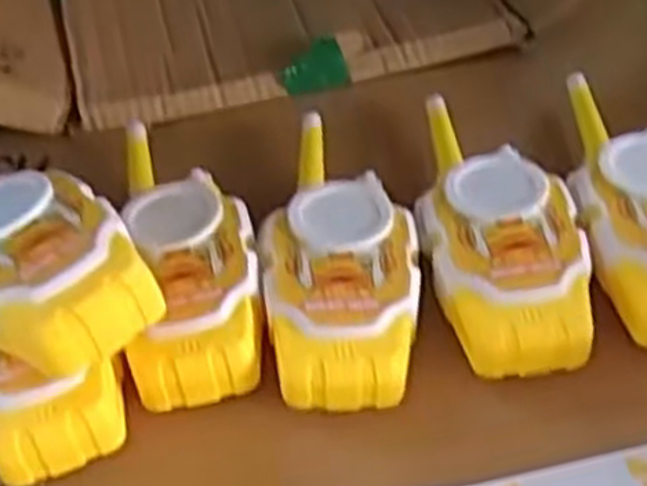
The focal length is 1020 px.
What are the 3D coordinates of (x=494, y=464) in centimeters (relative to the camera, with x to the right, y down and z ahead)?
(6.6, 8.6, 39.1)

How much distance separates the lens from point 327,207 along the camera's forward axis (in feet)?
1.45

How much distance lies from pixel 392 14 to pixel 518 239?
0.705 ft

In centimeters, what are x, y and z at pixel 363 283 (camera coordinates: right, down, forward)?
(1.6, 1.6, 40.9)

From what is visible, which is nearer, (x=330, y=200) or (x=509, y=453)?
(x=509, y=453)

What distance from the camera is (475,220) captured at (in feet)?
1.41

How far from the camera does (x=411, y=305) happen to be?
40.6 centimetres

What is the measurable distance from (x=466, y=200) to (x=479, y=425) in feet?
0.32

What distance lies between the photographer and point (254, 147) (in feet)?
1.69

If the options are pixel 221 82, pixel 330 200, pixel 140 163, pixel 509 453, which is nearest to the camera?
pixel 509 453

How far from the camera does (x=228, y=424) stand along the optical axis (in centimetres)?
40.6

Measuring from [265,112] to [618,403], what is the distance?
9.51 inches

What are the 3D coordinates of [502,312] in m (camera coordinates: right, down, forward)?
(0.070, 0.027, 0.395)

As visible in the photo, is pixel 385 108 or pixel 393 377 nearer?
pixel 393 377

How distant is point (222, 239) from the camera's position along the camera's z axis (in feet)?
1.42

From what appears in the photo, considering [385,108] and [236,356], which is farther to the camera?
[385,108]

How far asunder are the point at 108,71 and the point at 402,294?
240 mm

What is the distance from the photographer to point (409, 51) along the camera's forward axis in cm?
56.3

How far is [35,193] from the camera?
1.328 feet

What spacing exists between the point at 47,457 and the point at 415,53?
0.30 m

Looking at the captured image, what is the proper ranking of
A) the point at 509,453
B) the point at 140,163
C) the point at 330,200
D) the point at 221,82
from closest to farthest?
the point at 509,453
the point at 330,200
the point at 140,163
the point at 221,82

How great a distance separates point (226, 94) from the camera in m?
0.55

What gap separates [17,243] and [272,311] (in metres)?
0.10
